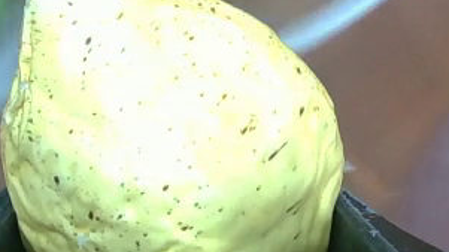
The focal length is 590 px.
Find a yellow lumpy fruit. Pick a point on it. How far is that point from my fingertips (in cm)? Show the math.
Where the fingertips would meet: at (179, 193), depth ≈ 14.9 cm
Yellow lumpy fruit: at (170, 146), depth ≈ 9.9 cm
Ahead = object depth - fingertip depth = 9.9 - 14.9 = -5.0 cm
Right of the fingertips ≈ -0.1 cm
Down from the fingertips ≈ -1.4 cm
Distance = √(ahead² + right² + down²) = √((-5.0)² + (-0.1)² + (-1.4)²) = 5.2 cm
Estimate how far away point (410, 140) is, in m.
0.310
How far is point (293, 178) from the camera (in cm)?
10.8
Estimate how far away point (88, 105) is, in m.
0.102
